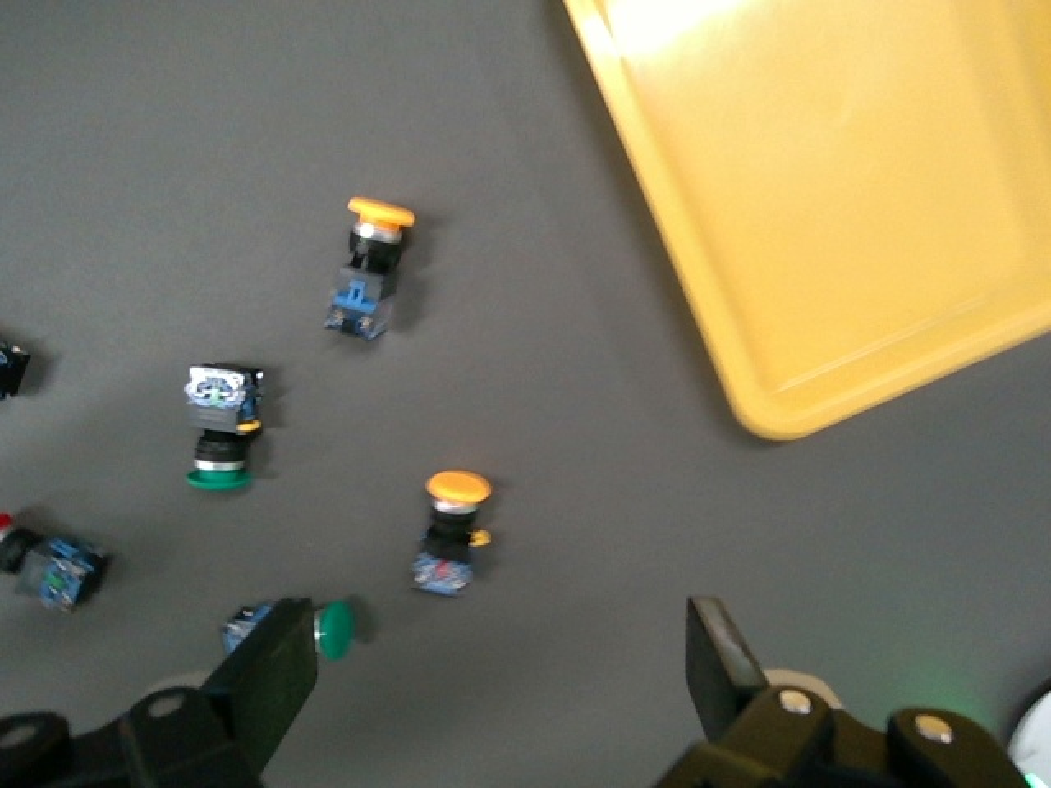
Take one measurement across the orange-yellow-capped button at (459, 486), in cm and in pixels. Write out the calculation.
Actual size ≈ 4.0 cm
Endpoints: (428, 482), (489, 491)
Apparent size = √((489 − 428)² + (491 − 482)²) = 62 px
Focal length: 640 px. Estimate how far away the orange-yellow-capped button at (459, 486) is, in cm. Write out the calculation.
Depth = focal length × actual size / apparent size = 640 × 4.0 / 62 = 41.3 cm
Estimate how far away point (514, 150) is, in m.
0.388
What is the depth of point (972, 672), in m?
0.454
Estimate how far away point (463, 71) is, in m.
0.380
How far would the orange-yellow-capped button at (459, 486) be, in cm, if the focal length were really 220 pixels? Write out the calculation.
Depth = focal length × actual size / apparent size = 220 × 4.0 / 62 = 14.2 cm
